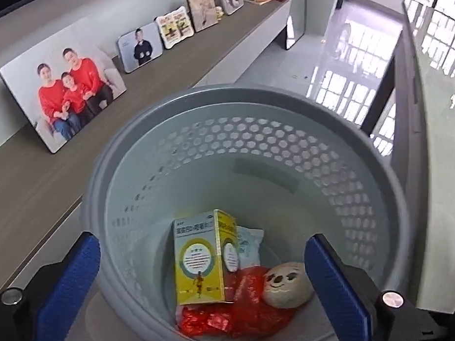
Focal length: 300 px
Not the length, the width: how wide is the yellow box (m)? 0.082 m
If I'm looking through this camera, how far away is the grey perforated waste basket (m)? 0.355 m
